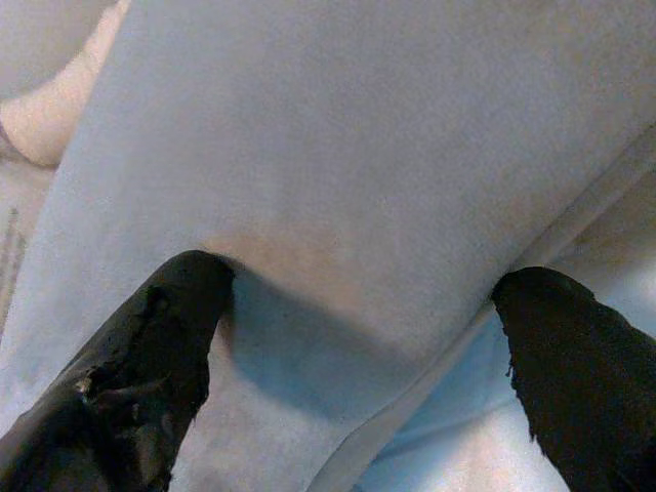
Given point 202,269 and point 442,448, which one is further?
point 442,448

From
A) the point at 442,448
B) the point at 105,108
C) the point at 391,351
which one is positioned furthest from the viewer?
the point at 442,448

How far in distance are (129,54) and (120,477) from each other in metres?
0.104

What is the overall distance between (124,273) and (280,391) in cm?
5.3

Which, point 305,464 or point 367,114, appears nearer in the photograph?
point 367,114

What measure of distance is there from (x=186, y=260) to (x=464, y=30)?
70 mm

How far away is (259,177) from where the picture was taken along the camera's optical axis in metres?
0.093

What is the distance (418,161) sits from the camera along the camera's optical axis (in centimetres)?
8.1

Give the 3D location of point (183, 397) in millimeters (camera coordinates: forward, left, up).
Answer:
(69, 23, -25)

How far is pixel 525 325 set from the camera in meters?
0.084

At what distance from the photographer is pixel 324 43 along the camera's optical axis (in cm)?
8.3

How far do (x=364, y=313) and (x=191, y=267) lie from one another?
0.039 metres

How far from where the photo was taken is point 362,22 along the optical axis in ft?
0.259

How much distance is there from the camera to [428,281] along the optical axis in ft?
0.286

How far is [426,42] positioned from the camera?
76 millimetres

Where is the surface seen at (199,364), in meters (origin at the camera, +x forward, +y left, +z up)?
(0.076, 0.023, -0.022)

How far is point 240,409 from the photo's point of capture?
0.113 metres

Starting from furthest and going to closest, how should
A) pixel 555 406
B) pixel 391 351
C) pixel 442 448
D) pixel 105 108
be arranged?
pixel 442 448
pixel 105 108
pixel 391 351
pixel 555 406

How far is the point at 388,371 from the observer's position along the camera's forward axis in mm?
100

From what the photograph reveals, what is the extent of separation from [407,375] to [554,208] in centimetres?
5.0

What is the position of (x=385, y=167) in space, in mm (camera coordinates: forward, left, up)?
(83, -12, 15)

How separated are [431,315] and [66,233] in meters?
0.110
